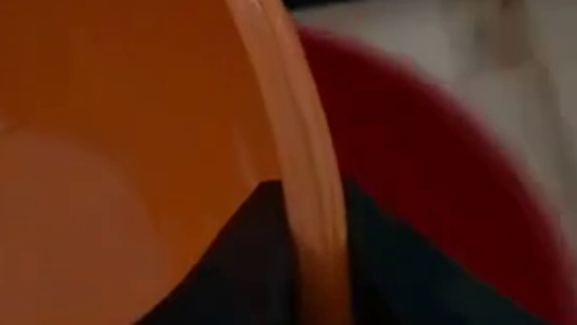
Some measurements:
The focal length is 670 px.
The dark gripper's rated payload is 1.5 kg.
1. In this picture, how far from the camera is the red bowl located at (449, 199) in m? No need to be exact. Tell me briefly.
From the viewpoint of this photo, the red bowl located at (449, 199) is 0.23 m away.
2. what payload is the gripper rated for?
1.5 kg
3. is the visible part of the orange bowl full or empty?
looks empty
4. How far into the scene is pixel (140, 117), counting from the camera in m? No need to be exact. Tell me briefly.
From the viewpoint of this photo, pixel (140, 117) is 0.15 m away.
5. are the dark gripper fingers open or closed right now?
closed on the rim
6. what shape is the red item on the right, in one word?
round
